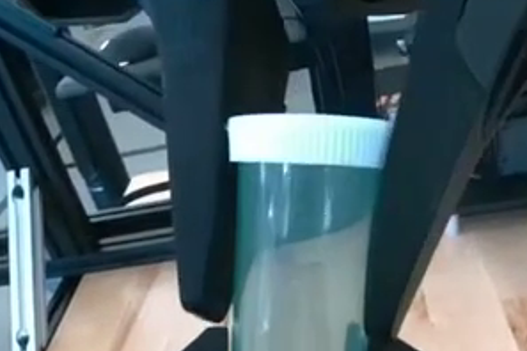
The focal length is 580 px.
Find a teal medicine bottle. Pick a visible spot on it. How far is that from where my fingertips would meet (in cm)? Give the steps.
Where the fingertips would meet: pixel (289, 350), depth ≈ 10.9 cm
Teal medicine bottle: pixel (298, 321), depth ≈ 8.4 cm
Forward = object depth - fingertip depth = 8.4 - 10.9 = -2.5 cm
Right of the fingertips ≈ -0.1 cm
Down from the fingertips ≈ -0.8 cm
Distance = √(forward² + right² + down²) = √((-2.5)² + (-0.1)² + (-0.8)²) = 2.6 cm
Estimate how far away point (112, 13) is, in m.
0.158
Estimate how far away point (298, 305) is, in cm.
8.3
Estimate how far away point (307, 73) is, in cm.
81.3
